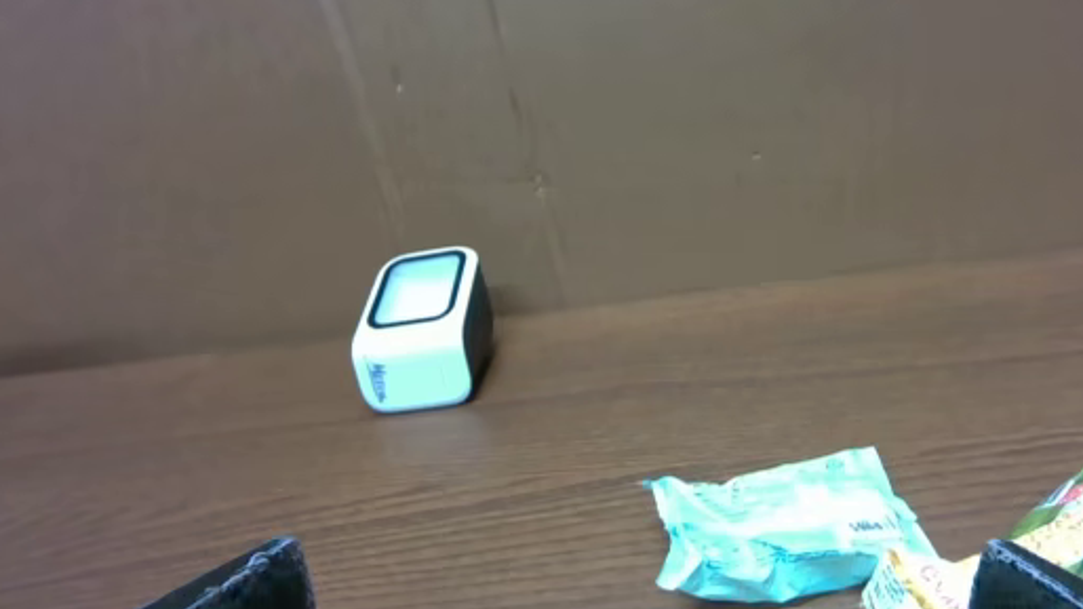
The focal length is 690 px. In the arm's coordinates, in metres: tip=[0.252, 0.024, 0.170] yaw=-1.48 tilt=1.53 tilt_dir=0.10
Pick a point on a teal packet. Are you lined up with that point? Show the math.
Teal packet: at (789, 521)
Going straight down, the gripper lands: below the image
Error right in the image ≈ 0.042 m
Error up in the image ≈ 0.177 m
Image right, in the arm's axes = (cos(yaw), sin(yaw)) = (cos(-1.48), sin(-1.48)) = (0.091, -0.996)
Image up, in the arm's axes = (-sin(yaw), cos(yaw)) = (0.996, 0.091)
Move = error right × image right + error up × image up = 0.042 × (0.091, -0.996) + 0.177 × (0.996, 0.091) = (0.180, -0.026) m
Target = tip + move = (0.252, 0.024) + (0.180, -0.026) = (0.432, -0.002) m
Length of the move = √(0.180² + (-0.026)²) = 0.182 m
Lined up (within 0.02 m)? 0.182 ≥ 0.02, so no
